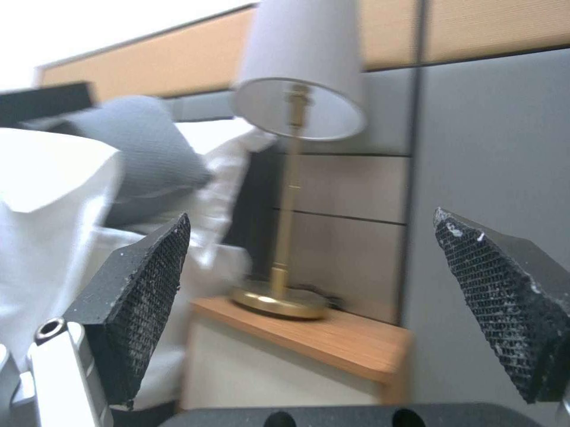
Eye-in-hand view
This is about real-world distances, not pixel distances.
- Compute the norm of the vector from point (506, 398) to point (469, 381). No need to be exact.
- About 59 millimeters, straight-line.
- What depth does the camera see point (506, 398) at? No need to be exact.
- Maybe 502 millimeters.
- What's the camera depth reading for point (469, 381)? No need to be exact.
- Its depth is about 519 millimeters.
